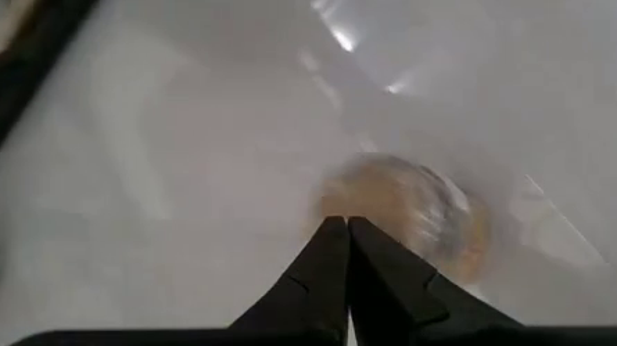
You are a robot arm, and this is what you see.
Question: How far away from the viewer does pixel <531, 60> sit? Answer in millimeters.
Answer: The camera sees pixel <531, 60> at a depth of 162 mm.

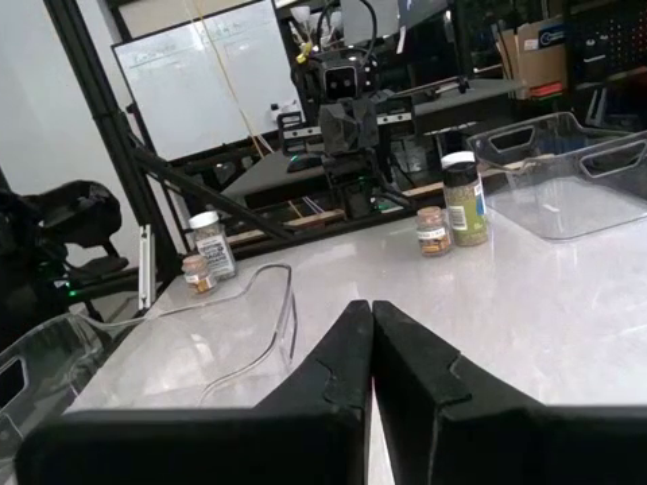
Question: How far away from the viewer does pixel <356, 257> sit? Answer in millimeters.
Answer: The camera sees pixel <356, 257> at a depth of 627 mm.

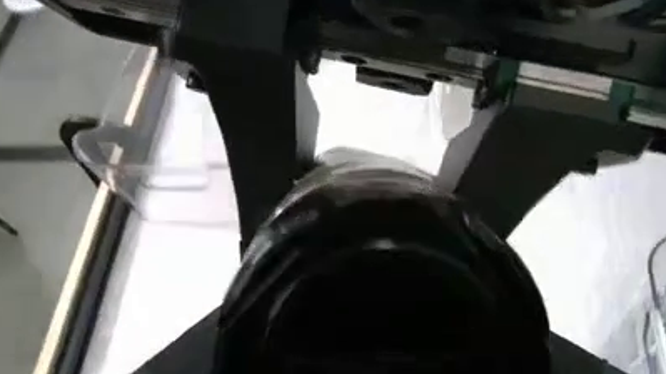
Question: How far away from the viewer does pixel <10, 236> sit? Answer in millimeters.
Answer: The camera sees pixel <10, 236> at a depth of 1559 mm.

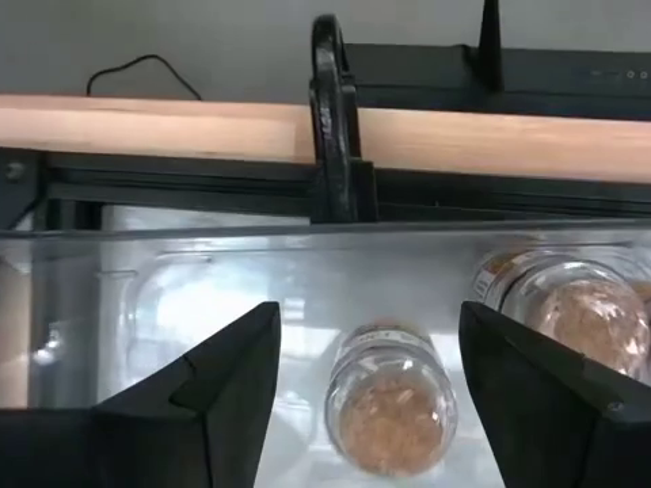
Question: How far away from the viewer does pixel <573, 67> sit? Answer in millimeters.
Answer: The camera sees pixel <573, 67> at a depth of 486 mm.

